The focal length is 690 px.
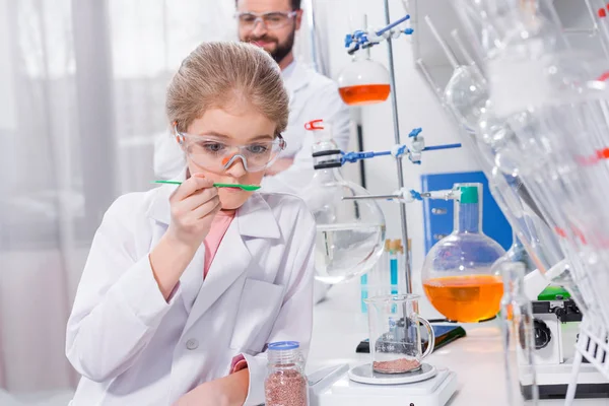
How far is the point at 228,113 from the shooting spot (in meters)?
1.20

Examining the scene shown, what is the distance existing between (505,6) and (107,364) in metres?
0.86

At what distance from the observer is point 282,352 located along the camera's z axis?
0.95 meters

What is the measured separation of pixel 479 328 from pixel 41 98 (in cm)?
148

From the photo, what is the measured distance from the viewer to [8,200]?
2094 millimetres

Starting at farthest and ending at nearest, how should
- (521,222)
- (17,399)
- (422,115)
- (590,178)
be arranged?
(422,115), (17,399), (521,222), (590,178)

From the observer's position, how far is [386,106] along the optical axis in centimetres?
289

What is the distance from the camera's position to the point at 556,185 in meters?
0.61

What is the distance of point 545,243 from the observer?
0.78 meters

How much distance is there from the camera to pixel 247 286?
1.29m

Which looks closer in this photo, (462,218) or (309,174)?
(462,218)

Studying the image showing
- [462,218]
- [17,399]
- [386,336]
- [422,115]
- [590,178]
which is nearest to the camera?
[590,178]

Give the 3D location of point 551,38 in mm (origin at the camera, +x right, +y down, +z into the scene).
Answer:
(209, -139, 586)

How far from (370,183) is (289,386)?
2124 millimetres

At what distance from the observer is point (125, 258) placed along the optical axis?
1254 millimetres

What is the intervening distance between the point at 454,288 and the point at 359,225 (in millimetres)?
347

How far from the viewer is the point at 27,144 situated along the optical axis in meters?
2.14

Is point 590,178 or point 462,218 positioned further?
point 462,218

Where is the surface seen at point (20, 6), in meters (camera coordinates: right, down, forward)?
(-0.88, -0.61, 2.14)

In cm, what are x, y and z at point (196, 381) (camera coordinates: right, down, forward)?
(-19, 31, 121)

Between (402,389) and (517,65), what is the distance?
0.59 m

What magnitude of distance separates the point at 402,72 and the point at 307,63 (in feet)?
2.57

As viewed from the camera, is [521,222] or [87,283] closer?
[521,222]
